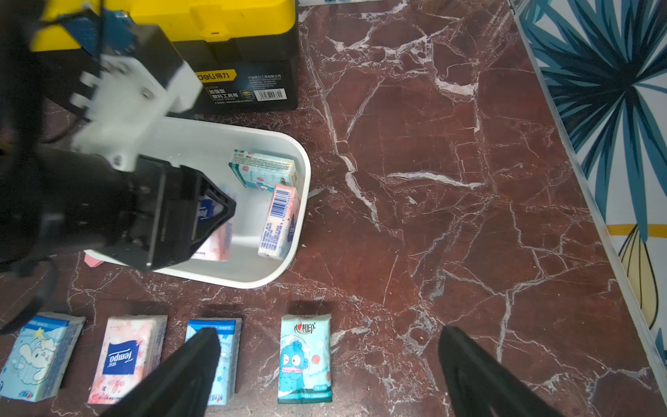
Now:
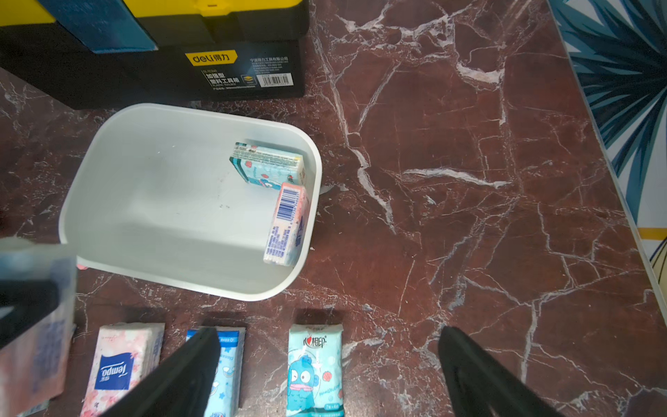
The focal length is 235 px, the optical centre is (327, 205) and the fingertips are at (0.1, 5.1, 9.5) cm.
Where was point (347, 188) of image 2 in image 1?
[336, 190]
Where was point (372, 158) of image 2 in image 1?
[359, 164]
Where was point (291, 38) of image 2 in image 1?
[283, 58]
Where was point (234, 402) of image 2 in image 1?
[230, 387]
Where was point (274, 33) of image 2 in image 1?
[268, 55]
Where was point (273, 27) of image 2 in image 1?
[267, 50]
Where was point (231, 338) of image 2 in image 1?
[229, 326]
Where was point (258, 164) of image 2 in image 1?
[254, 169]
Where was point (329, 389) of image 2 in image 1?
[318, 371]
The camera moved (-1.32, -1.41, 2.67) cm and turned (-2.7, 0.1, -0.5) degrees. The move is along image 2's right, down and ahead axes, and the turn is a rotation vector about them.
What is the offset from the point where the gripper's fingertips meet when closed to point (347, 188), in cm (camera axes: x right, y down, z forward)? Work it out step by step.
In image 1: (336, 190)
Lens distortion: small
Without the rotation = (336, 190) rotated by (2.7, -0.1, 0.5) degrees = (336, 179)
Parallax in x = 336 - 347 = -11 px
Pixels from centre = 336 - 327 = 9 px
Depth = (focal length * move right - pixels from centre * move ahead) / parallax = (235 * (-1.32) - 9 * 2.67) / (-11) = (-310.2 - 24.03) / (-11) = -334.23 / (-11) = 30.4 cm
Right of the camera = (x - centre x) * depth / focal length = (347 - 327) * 30.4 / 235 = 2.6 cm
Down from the camera = (y - centre y) * depth / focal length = (188 - 205) * 30.4 / 235 = -2.2 cm
Offset = (right, down, depth) - fingertips = (2.6, -2.2, 30.4) - (0.1, 5.1, 9.5) = (2.5, -7.3, 20.9) cm
Would the fingertips close on that exact spot? no
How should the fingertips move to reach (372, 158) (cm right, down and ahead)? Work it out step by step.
In image 1: (359, 164)
Lens distortion: small
Without the rotation = (359, 164) rotated by (2.7, -0.1, 0.5) degrees = (359, 153)
Parallax in x = 359 - 372 = -13 px
Pixels from centre = 359 - 327 = 32 px
Depth = (focal length * move right - pixels from centre * move ahead) / parallax = (235 * (-1.32) - 32 * 2.67) / (-13) = (-310.2 - 85.44) / (-13) = -395.64 / (-13) = 30.4 cm
Right of the camera ≈ 5.8 cm
Down from the camera ≈ -5.6 cm
Offset = (right, down, depth) - fingertips = (5.8, -5.6, 30.4) - (0.1, 5.1, 9.5) = (5.7, -10.7, 20.9) cm
Would the fingertips close on that exact spot? no
